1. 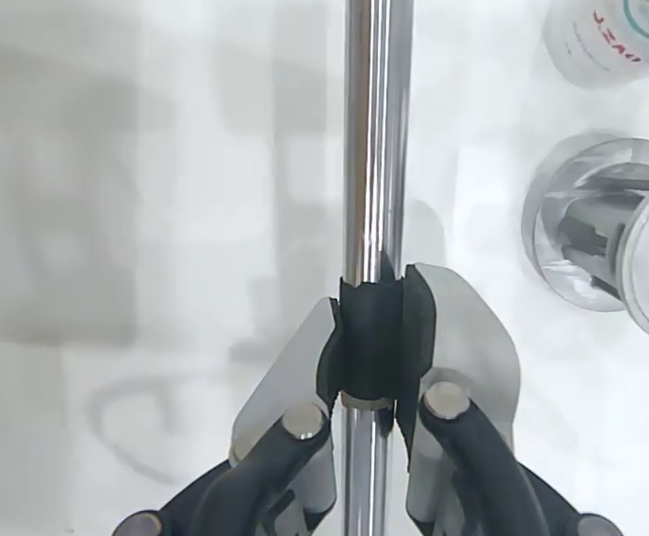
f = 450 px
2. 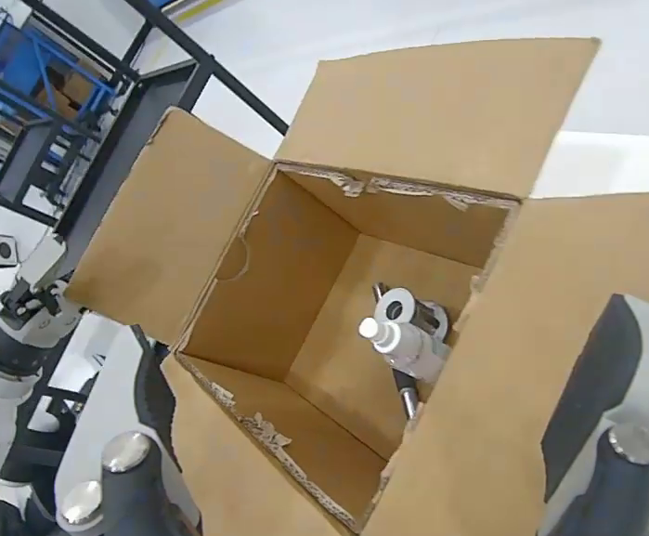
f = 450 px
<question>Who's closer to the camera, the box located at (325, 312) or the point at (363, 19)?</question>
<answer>The box located at (325, 312) is in front.</answer>
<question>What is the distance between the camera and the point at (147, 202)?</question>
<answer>Approximately 47.4 cm.</answer>
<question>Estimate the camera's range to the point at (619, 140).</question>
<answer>Its depth is about 40.0 cm.</answer>
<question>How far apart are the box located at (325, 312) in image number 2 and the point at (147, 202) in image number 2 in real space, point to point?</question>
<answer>23.4 cm or so.</answer>
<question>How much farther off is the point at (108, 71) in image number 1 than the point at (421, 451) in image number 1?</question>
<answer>Just about 9.4 cm.</answer>
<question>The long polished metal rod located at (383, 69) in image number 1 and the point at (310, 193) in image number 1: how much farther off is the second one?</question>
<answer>It's 7.2 cm deeper.</answer>
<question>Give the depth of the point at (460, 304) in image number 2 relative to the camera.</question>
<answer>Approximately 44.0 cm.</answer>
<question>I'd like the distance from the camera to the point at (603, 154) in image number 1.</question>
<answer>Approximately 13.7 cm.</answer>
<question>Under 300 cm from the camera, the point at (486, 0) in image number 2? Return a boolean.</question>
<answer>True</answer>
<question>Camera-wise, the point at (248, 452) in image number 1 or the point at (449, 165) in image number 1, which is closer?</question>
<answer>Looks like the point at (248, 452) in image number 1.</answer>
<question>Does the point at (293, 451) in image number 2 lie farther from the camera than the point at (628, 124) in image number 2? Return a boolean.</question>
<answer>False</answer>
